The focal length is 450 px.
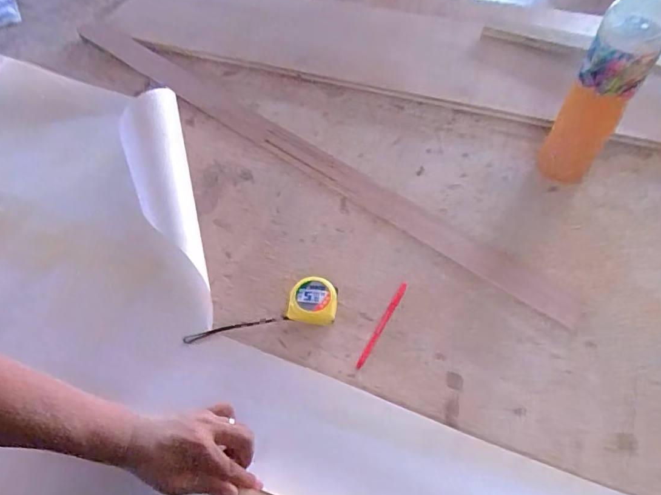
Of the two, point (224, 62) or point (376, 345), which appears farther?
point (224, 62)

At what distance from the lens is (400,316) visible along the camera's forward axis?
2.066 feet

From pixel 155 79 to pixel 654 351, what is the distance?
3.373ft

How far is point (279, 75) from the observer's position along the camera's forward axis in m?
0.969

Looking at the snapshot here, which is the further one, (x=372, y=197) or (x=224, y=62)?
(x=224, y=62)

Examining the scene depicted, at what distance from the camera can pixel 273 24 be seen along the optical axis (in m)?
1.120

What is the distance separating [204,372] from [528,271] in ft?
1.607

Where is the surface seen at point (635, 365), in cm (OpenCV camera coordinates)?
(40.1, 15.6, 57.1)

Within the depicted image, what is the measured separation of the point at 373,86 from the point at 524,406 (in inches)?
25.90

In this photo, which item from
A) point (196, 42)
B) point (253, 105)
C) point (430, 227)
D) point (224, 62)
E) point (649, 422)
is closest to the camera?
point (649, 422)

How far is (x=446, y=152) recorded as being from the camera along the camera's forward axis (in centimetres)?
80.8

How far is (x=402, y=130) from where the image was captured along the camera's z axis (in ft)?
2.810

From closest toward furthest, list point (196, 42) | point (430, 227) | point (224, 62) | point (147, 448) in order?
point (147, 448), point (430, 227), point (224, 62), point (196, 42)

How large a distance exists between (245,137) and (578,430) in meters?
0.718

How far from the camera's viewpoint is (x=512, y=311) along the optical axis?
2.039 feet

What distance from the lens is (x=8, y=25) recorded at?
1.194 meters

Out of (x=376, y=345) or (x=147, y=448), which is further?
(x=376, y=345)

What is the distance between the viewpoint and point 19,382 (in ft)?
1.370

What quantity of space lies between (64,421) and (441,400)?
41.9 centimetres

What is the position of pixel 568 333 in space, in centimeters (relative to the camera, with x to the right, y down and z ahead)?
(32.7, 11.9, 60.3)

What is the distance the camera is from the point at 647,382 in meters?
0.558

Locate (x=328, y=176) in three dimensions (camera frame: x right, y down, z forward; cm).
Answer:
(-0.2, -12.1, 79.6)

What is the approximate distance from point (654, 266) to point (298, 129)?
2.060 ft
